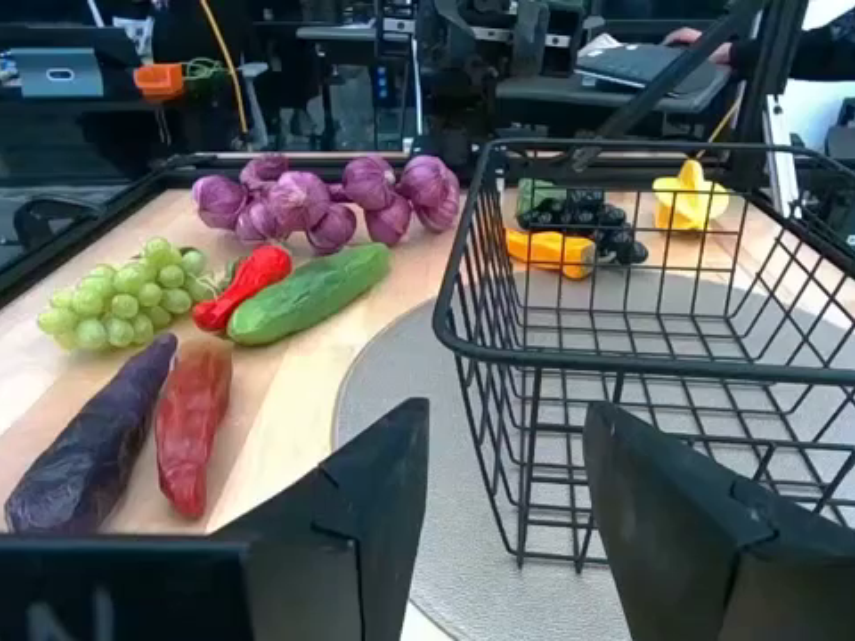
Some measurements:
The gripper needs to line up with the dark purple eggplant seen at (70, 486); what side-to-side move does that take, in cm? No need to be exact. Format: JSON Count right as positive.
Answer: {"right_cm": -19}
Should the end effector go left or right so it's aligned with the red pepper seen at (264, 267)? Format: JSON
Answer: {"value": "left"}
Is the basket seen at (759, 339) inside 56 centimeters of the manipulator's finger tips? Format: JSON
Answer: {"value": true}
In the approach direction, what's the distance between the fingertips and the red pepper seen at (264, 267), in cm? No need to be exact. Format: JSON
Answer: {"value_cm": 34}
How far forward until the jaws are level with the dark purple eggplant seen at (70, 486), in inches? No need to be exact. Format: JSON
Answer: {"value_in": 5}
